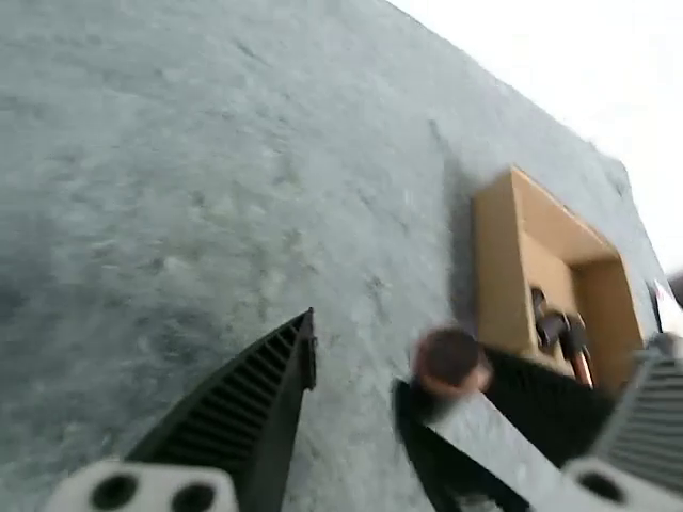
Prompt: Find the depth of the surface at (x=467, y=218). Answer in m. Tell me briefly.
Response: Seen from the camera, the surface at (x=467, y=218) lies at a depth of 0.353 m.

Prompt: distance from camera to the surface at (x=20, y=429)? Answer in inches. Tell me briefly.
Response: The surface at (x=20, y=429) has a depth from the camera of 5.7 in.

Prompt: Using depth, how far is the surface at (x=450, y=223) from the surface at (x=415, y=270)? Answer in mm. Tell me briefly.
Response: From the surface at (x=450, y=223) to the surface at (x=415, y=270) it is 64 mm.

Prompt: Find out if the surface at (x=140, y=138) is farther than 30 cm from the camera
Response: No.

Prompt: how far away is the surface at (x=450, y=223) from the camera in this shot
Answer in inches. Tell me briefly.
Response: The surface at (x=450, y=223) lies at roughly 13.2 in from the camera.

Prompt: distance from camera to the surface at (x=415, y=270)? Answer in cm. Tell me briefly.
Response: The distance between the lens and the surface at (x=415, y=270) is 29.1 cm.

